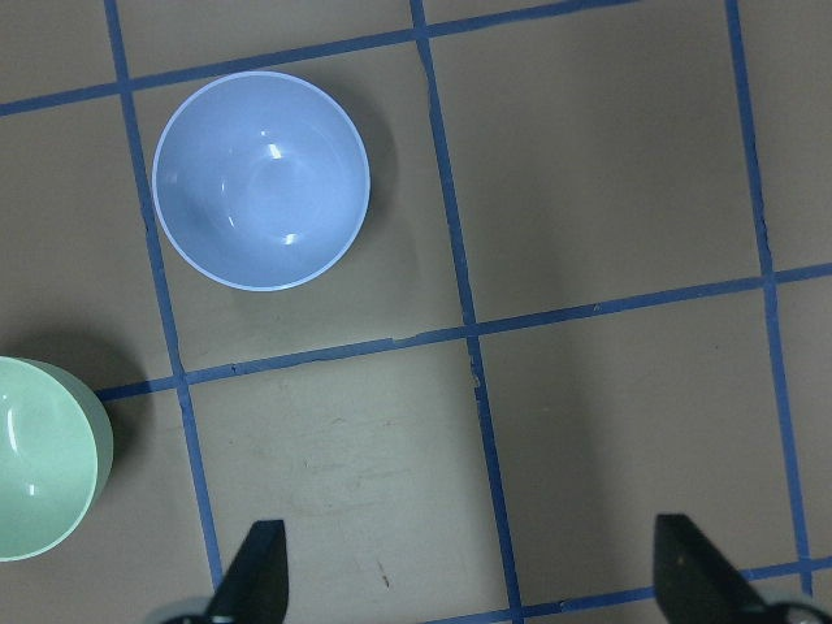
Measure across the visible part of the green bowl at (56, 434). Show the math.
Actual size ~ 12.9 cm
Edge pixels: (56, 367), (56, 544)
Apparent size = 544 - 367 = 177 px
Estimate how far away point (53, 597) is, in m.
0.509
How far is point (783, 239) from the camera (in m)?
0.482
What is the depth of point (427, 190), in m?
0.485
